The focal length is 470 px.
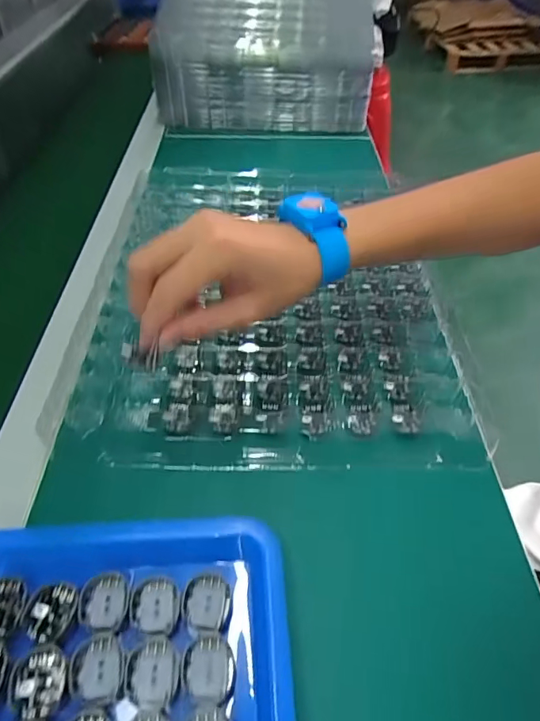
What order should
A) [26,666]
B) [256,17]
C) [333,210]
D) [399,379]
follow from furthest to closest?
1. [256,17]
2. [399,379]
3. [333,210]
4. [26,666]

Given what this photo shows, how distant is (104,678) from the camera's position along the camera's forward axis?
0.222m

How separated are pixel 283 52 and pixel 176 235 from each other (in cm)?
47.1

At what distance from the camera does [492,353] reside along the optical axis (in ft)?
4.624

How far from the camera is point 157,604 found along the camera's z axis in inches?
9.63

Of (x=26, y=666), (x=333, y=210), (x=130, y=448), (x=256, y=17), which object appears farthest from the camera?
(x=256, y=17)

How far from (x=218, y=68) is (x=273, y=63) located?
0.072 meters

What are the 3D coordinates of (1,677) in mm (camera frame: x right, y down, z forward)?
(-126, 149, 220)

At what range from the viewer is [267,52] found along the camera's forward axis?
0.600m

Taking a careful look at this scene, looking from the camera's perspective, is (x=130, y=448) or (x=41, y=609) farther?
(x=130, y=448)

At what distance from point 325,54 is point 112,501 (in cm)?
59.5

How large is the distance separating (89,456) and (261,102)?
0.537 m

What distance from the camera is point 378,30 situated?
4.948ft

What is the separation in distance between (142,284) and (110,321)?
0.431 feet

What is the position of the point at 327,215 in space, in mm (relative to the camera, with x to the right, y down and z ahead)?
(34, -86, 279)

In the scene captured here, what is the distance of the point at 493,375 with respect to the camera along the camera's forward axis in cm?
142.3

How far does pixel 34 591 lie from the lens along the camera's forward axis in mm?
245

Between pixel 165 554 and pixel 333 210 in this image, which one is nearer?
pixel 165 554

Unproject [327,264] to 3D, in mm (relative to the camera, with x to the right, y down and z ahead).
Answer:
(36, -60, 291)

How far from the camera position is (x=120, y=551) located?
0.828 ft

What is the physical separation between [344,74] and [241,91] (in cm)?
13.6

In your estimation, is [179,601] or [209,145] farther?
[209,145]

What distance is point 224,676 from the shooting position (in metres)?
0.227
